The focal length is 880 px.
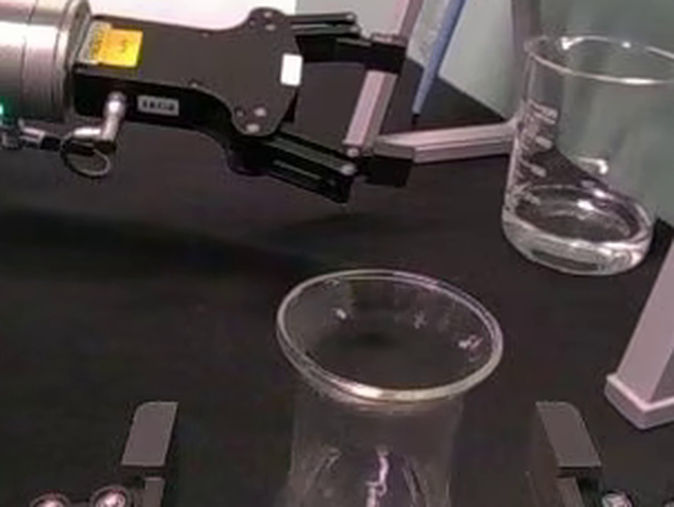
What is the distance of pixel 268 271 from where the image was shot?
0.475 m

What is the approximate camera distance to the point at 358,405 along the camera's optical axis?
0.164 meters

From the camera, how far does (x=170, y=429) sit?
0.156 m

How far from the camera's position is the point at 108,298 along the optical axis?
1.443 feet

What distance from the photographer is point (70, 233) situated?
49.3 centimetres

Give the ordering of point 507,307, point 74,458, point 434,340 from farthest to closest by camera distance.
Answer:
1. point 507,307
2. point 74,458
3. point 434,340

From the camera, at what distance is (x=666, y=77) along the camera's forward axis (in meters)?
0.491

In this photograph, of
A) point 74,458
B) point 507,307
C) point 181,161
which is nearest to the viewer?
point 74,458

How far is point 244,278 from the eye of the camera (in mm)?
466

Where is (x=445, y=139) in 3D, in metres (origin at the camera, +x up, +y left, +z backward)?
(0.083, -0.078, -0.636)

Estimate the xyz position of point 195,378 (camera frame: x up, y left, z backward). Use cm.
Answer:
(-5.4, 6.2, -39.0)

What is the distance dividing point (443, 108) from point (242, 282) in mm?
330

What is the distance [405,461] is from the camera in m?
0.174

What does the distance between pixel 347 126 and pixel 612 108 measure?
26.5 cm

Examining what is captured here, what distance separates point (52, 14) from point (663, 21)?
0.384 m

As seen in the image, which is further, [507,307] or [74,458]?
[507,307]

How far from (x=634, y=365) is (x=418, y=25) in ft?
1.002

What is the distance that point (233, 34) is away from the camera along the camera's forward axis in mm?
383

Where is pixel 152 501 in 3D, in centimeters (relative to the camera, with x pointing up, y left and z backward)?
(-4.0, 3.0, -14.7)

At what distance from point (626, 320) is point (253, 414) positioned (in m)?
0.206

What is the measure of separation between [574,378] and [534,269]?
99mm

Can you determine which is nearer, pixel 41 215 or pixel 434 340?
pixel 434 340
